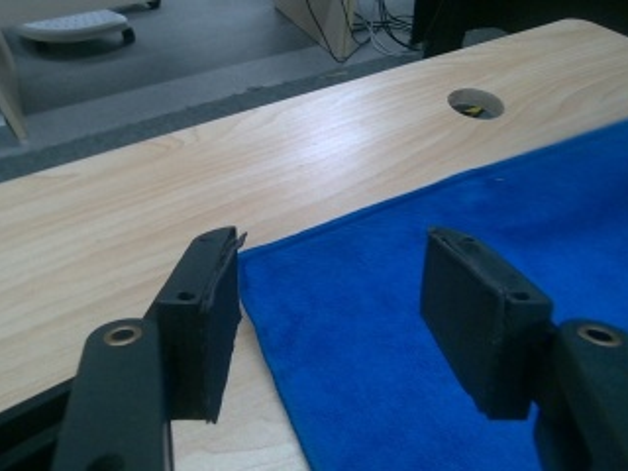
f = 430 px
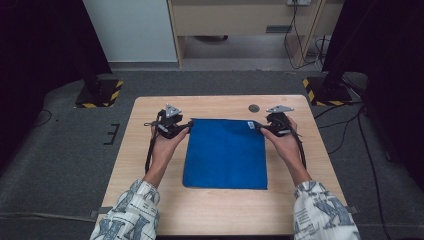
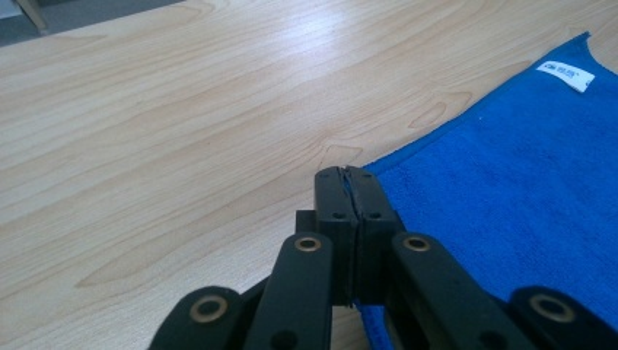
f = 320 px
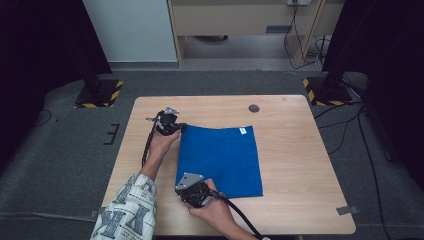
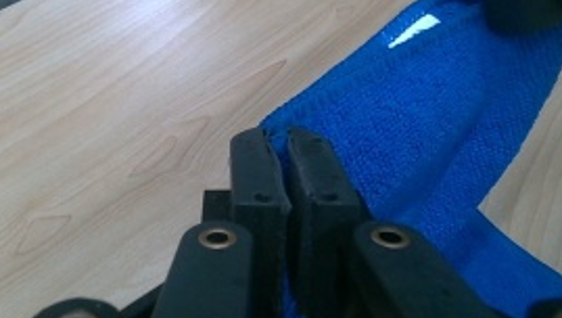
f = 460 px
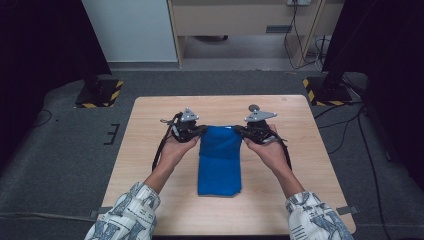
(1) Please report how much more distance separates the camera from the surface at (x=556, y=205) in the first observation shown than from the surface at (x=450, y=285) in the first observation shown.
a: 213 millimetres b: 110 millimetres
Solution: a: 213 millimetres
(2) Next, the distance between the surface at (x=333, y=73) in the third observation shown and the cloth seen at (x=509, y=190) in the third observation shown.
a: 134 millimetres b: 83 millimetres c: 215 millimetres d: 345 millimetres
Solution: a: 134 millimetres
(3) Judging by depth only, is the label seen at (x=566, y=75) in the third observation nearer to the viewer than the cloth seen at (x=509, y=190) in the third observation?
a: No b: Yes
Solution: a: No
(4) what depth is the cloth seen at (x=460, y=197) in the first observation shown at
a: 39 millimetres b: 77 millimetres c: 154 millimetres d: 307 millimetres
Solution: d: 307 millimetres
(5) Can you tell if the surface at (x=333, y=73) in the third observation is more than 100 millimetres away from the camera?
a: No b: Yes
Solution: b: Yes
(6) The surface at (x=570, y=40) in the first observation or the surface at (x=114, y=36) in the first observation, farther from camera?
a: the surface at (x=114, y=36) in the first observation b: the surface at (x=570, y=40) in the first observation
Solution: a: the surface at (x=114, y=36) in the first observation
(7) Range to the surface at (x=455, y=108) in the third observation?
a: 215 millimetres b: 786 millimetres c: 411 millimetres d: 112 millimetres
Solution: a: 215 millimetres
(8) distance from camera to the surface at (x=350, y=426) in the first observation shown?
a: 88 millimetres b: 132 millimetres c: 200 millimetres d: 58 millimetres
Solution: c: 200 millimetres
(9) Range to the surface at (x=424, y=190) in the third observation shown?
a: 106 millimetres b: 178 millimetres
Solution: b: 178 millimetres
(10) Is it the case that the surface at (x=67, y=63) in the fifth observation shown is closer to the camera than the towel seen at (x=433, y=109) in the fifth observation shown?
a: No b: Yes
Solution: a: No
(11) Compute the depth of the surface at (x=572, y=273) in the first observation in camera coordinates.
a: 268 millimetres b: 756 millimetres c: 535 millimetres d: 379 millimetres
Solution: a: 268 millimetres
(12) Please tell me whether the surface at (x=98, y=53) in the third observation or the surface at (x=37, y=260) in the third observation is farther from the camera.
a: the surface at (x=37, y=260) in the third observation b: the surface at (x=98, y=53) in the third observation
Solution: b: the surface at (x=98, y=53) in the third observation
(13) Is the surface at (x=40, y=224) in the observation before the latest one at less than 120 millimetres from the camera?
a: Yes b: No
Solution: b: No
